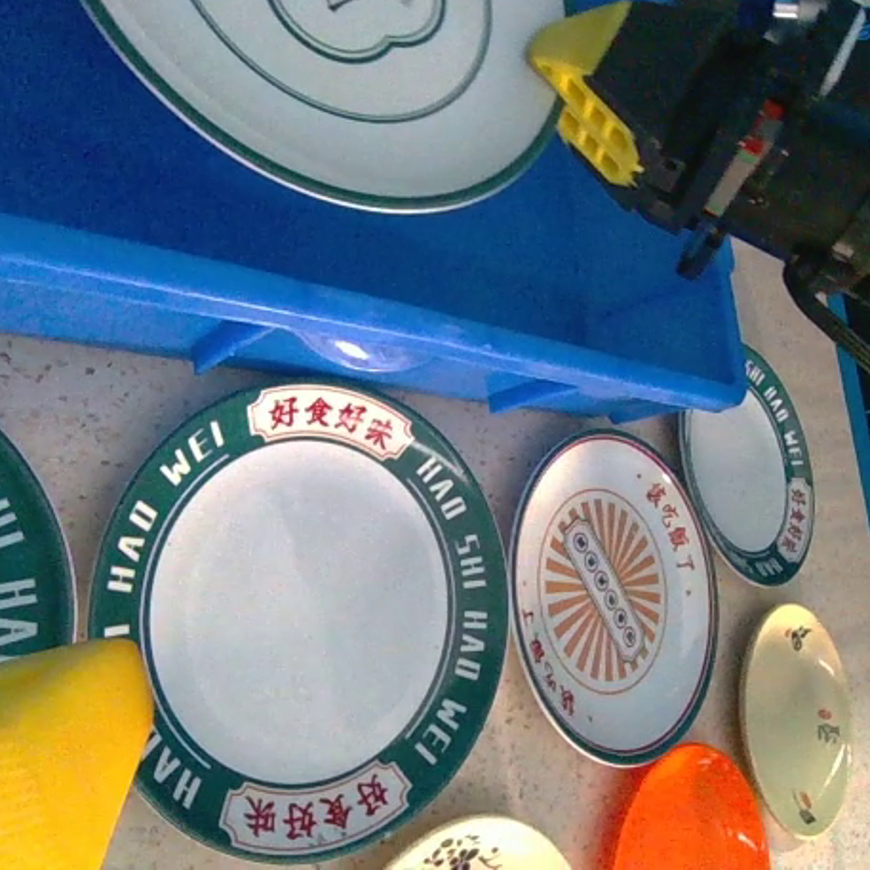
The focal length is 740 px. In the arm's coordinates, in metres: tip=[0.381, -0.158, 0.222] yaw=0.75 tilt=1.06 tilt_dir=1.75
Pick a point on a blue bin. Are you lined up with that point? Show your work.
Blue bin: at (77, 237)
Spot straight below the gripper: (66, 676)
Error right in the image ≈ -0.040 m
Error up in the image ≈ 0.099 m
Image right, in the arm's axes = (cos(yaw), sin(yaw)) = (cos(0.75), sin(0.75)) = (0.732, 0.682)
Image up, in the arm's axes = (-sin(yaw), cos(yaw)) = (-0.682, 0.732)
Move = error right × image right + error up × image up = -0.040 × (0.732, 0.682) + 0.099 × (-0.682, 0.732) = (-0.097, 0.045) m
Target = tip + move = (0.381, -0.158) + (-0.097, 0.045) = (0.284, -0.113) m
Distance to move = √((-0.097)² + 0.045²) = 0.107 m
Lined up (within 0.02 m)? 0.107 ≥ 0.02, so no
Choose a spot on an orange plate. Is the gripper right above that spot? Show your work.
Orange plate: at (695, 813)
Spot straight below the gripper: (66, 676)
Error right in the image ≈ 0.344 m
Error up in the image ≈ -0.071 m
Image right, in the arm's axes = (cos(yaw), sin(yaw)) = (cos(0.75), sin(0.75)) = (0.732, 0.682)
Image up, in the arm's axes = (-sin(yaw), cos(yaw)) = (-0.682, 0.732)
Move = error right × image right + error up × image up = 0.344 × (0.732, 0.682) + (-0.071) × (-0.682, 0.732) = (0.300, 0.183) m
Target = tip + move = (0.381, -0.158) + (0.300, 0.183) = (0.681, 0.025) m
Distance to move = √(0.300² + 0.183²) = 0.351 m
Lined up (within 0.02 m)? 0.351 ≥ 0.02, so no
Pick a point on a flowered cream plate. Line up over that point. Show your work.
Flowered cream plate: at (478, 842)
Spot straight below the gripper: (66, 676)
Error right in the image ≈ 0.172 m
Error up in the image ≈ -0.065 m
Image right, in the arm's axes = (cos(yaw), sin(yaw)) = (cos(0.75), sin(0.75)) = (0.732, 0.682)
Image up, in the arm's axes = (-sin(yaw), cos(yaw)) = (-0.682, 0.732)
Move = error right × image right + error up × image up = 0.172 × (0.732, 0.682) + (-0.065) × (-0.682, 0.732) = (0.170, 0.070) m
Target = tip + move = (0.381, -0.158) + (0.170, 0.070) = (0.551, -0.088) m
Distance to move = √(0.170² + 0.070²) = 0.184 m
Lined up to begin with (within 0.02 m)? 0.184 ≥ 0.02, so no
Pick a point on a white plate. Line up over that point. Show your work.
White plate: at (613, 604)
Spot straight below the gripper: (66, 676)
Error right in the image ≈ 0.271 m
Error up in the image ≈ 0.043 m
Image right, in the arm's axes = (cos(yaw), sin(yaw)) = (cos(0.75), sin(0.75)) = (0.732, 0.682)
Image up, in the arm's axes = (-sin(yaw), cos(yaw)) = (-0.682, 0.732)
Move = error right × image right + error up × image up = 0.271 × (0.732, 0.682) + 0.043 × (-0.682, 0.732) = (0.169, 0.216) m
Target = tip + move = (0.381, -0.158) + (0.169, 0.216) = (0.550, 0.058) m
Distance to move = √(0.169² + 0.216²) = 0.274 m
Lined up to begin with (within 0.02 m)? 0.274 ≥ 0.02, so no
